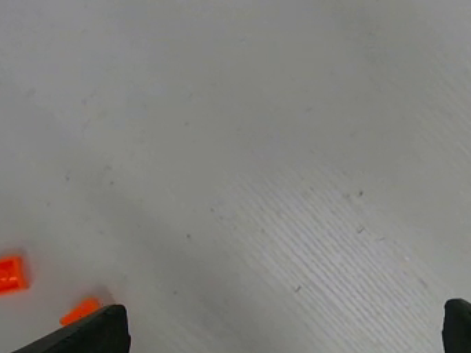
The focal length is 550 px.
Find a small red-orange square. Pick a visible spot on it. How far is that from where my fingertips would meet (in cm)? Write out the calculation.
Where the fingertips would meet: at (285, 314), depth ≈ 14.9 cm
Small red-orange square: at (3, 275), depth ≈ 24.8 cm
Forward = object depth − fingertip depth = 24.8 − 14.9 = 9.9 cm
Right of the fingertips ≈ -13.3 cm
Down from the fingertips ≈ -0.5 cm
Distance = √(forward² + right² + down²) = √(9.9² + (-13.3)² + (-0.5)²) = 16.6 cm
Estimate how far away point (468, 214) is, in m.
0.292
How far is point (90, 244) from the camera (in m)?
0.261
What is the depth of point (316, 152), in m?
0.281
